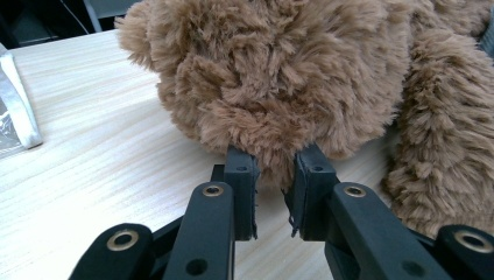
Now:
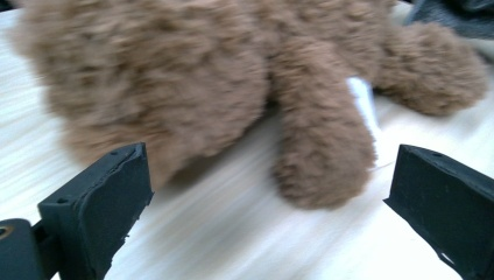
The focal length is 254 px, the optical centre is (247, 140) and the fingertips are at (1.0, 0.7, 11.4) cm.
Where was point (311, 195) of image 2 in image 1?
[447, 220]
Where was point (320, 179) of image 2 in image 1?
[471, 197]
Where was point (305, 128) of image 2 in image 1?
[453, 131]
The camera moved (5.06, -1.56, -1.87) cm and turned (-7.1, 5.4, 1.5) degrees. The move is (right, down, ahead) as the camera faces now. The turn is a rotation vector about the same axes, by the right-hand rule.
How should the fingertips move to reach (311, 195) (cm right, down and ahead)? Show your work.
Match in image 1: (447, 220)
Lens distortion: small
Without the rotation = (447, 220) rotated by (7.1, -5.4, -1.5) degrees = (407, 178)
Shift in x = 407 - 311 = 96 px
Pixels from centre = 407 - 247 = 160 px
Depth = (focal length * move right - pixels from centre * move ahead) / shift = (254 * 5.06 - 160 * (-1.87)) / 96 = (1285.24 - (-299.2)) / 96 = 1584.44 / 96 = 16.5 cm
Right of the camera = (x - centre x) * depth / focal length = (311 - 247) * 16.5 / 254 = 4.2 cm
Down from the camera = (y - centre y) * depth / focal length = (195 - 140) * 16.5 / 254 = 3.6 cm
Offset = (right, down, depth) - fingertips = (4.2, 3.6, 16.5) - (1.0, 0.7, 11.4) = (3.2, 2.9, 5.1) cm
Between the fingers? no
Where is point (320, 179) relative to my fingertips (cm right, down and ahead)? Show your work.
Match in image 1: (471, 197)
Lens distortion: small
Without the rotation = (471, 197) rotated by (7.1, -5.4, -1.5) degrees = (429, 157)
Shift in x = 429 - 320 = 109 px
Pixels from centre = 429 - 247 = 182 px
Depth = (focal length * move right - pixels from centre * move ahead) / shift = (254 * 5.06 - 182 * (-1.87)) / 109 = (1285.24 - (-340.34)) / 109 = 1625.58 / 109 = 14.9 cm
Right of the camera = (x - centre x) * depth / focal length = (320 - 247) * 14.9 / 254 = 4.3 cm
Down from the camera = (y - centre y) * depth / focal length = (179 - 140) * 14.9 / 254 = 2.3 cm
Offset = (right, down, depth) - fingertips = (4.3, 2.3, 14.9) - (1.0, 0.7, 11.4) = (3.3, 1.6, 3.5) cm
Between the fingers? no
